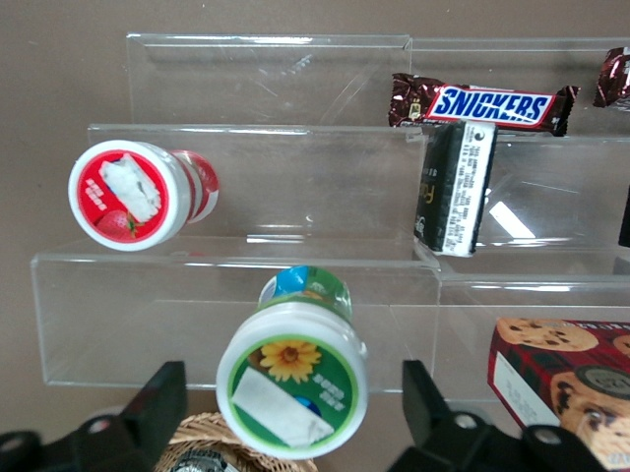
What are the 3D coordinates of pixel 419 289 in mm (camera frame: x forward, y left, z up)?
(214, -57, -30)

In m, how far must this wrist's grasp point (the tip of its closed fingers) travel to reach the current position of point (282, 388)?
0.024

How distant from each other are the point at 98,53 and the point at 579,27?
419mm

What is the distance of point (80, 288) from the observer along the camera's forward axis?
8.43 inches

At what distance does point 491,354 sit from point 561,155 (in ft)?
0.736

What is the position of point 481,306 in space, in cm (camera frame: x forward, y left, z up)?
(21.3, -9.1, -3.9)

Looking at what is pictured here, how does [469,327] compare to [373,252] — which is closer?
[469,327]

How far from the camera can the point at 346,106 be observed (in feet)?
1.104

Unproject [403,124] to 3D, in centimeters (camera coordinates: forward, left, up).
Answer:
(30.3, -6.7, 9.0)

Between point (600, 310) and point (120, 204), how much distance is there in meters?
0.266

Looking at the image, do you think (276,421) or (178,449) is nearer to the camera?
(276,421)

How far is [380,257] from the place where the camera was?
1.046 ft

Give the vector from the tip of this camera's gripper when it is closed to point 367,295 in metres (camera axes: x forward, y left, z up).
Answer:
(0.061, -0.037, 0.020)

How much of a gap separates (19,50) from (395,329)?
39.5 cm

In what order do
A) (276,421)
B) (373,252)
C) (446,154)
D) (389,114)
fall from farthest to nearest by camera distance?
(373,252) → (389,114) → (446,154) → (276,421)

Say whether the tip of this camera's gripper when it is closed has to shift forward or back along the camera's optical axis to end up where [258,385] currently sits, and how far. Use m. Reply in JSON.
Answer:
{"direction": "back", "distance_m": 0.024}

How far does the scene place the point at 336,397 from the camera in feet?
0.431

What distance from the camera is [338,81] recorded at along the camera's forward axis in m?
0.333

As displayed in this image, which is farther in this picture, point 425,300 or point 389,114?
point 389,114

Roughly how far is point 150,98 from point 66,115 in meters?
0.079

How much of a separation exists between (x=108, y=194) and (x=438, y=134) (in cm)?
18.2

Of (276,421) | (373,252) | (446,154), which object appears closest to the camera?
(276,421)

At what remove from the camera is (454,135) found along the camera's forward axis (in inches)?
8.10

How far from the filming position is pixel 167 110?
339 mm

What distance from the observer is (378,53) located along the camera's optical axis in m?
0.329

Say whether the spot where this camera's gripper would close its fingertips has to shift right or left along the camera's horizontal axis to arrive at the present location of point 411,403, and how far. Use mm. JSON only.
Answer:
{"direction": "right", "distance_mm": 40}

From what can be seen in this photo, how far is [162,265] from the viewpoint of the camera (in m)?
0.211
